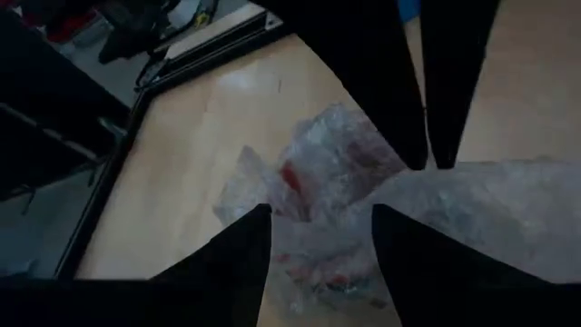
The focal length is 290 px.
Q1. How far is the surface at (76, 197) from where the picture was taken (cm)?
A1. Approximately 213.3 cm.

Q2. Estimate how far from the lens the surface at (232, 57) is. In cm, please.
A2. Approximately 50.6 cm.

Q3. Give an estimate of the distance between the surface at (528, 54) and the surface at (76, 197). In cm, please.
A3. Approximately 261.6 cm.

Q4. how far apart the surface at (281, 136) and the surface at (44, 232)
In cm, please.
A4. Approximately 251.7 cm.

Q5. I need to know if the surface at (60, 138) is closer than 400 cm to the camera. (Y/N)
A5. Y.

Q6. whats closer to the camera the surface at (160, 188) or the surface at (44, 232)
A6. The surface at (160, 188).

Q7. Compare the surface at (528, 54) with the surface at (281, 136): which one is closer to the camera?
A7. The surface at (528, 54).

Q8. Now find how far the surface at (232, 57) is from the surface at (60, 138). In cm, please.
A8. Approximately 217.7 cm.

